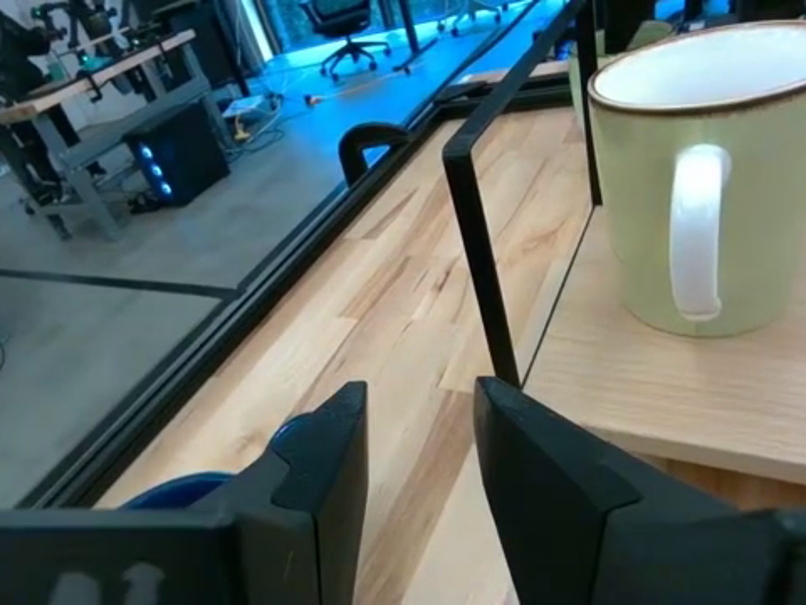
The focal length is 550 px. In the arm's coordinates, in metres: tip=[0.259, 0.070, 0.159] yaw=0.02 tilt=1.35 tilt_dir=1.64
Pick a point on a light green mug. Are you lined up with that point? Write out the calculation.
Light green mug: at (768, 115)
Where the gripper would land if lowered straight down: below the picture
Error right in the picture: about 0.134 m
Error up in the picture: about 0.114 m
Picture right, in the arm's axes = (cos(yaw), sin(yaw)) = (cos(0.02), sin(0.02)) = (1.000, 0.020)
Picture up, in the arm's axes = (-sin(yaw), cos(yaw)) = (-0.020, 1.000)
Move = error right * picture right + error up * picture up = 0.134 * (1.000, 0.020) + 0.114 * (-0.020, 1.000) = (0.132, 0.117) m
Target = tip + move = (0.259, 0.070) + (0.132, 0.117) = (0.391, 0.187) m
Length of the move = sqrt(0.132^2 + 0.117^2) = 0.176 m
Lined up (within 0.02 m)? 0.176 >= 0.02, so no
